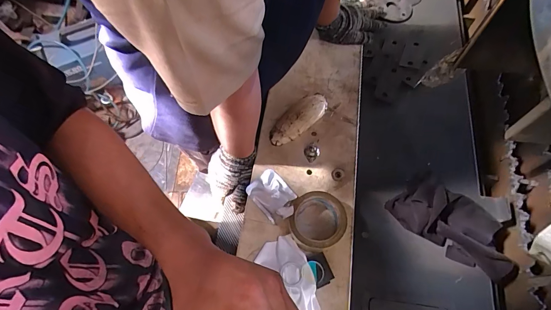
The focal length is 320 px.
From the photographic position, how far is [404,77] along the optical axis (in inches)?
30.71

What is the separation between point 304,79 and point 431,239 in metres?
0.43

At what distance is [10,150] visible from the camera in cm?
25.1

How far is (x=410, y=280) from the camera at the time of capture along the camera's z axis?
0.58 metres

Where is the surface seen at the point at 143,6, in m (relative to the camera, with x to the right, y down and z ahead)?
(-0.100, -0.112, 0.245)

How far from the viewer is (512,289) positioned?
25.02 inches

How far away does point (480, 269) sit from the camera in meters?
0.60

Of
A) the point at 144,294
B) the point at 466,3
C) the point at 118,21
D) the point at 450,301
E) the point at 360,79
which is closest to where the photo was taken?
the point at 118,21

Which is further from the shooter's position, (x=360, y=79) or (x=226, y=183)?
(x=360, y=79)

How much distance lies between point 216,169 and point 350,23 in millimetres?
478

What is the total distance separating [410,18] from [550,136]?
0.49 meters

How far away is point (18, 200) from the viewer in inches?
9.33

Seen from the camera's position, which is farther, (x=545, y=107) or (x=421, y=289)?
(x=421, y=289)

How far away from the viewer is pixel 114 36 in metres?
0.49

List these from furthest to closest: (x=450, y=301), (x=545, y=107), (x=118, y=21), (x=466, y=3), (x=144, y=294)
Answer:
(x=466, y=3)
(x=450, y=301)
(x=545, y=107)
(x=144, y=294)
(x=118, y=21)

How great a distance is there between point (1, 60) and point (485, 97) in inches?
34.97

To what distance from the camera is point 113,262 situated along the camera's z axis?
0.34 metres

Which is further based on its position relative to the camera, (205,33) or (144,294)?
(144,294)

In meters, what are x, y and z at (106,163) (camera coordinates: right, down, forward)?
(-0.167, 0.008, 0.321)

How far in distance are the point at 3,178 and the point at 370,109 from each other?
0.69 metres

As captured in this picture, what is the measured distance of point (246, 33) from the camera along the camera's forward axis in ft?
1.04

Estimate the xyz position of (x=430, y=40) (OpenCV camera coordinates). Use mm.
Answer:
(393, -292, 823)

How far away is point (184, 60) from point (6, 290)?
0.740 feet
